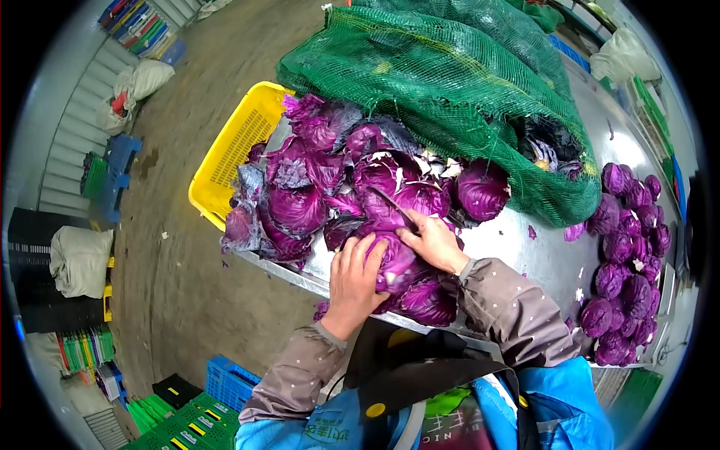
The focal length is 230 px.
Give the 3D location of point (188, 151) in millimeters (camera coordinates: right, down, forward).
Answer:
(-1368, -654, 1470)

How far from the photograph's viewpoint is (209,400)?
1094 mm

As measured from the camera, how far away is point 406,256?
1.154 ft

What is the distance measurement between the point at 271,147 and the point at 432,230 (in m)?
0.409

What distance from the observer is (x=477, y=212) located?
420 mm

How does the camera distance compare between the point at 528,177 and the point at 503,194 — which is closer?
the point at 528,177

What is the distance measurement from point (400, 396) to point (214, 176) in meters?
1.028

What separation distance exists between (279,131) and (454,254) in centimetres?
47.4

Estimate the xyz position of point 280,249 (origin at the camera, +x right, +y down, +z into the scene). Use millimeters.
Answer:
(-142, 38, 435)

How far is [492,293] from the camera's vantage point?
24.7 cm

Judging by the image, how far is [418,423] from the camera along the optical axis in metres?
0.154

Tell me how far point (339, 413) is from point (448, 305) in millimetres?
295

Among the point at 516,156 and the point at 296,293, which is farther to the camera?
the point at 296,293

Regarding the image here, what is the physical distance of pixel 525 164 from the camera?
0.290m

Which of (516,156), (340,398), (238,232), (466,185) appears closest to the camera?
(340,398)

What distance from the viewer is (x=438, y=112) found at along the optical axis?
323 millimetres

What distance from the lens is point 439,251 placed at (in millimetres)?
317

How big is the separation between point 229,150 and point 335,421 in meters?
1.026

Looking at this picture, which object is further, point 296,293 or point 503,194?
point 296,293

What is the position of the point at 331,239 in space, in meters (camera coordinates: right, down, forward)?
(-0.042, 0.019, 0.450)

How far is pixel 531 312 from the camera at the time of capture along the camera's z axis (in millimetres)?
218

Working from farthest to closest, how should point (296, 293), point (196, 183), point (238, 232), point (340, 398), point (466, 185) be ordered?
point (296, 293), point (196, 183), point (238, 232), point (466, 185), point (340, 398)

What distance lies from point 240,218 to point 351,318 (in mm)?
349
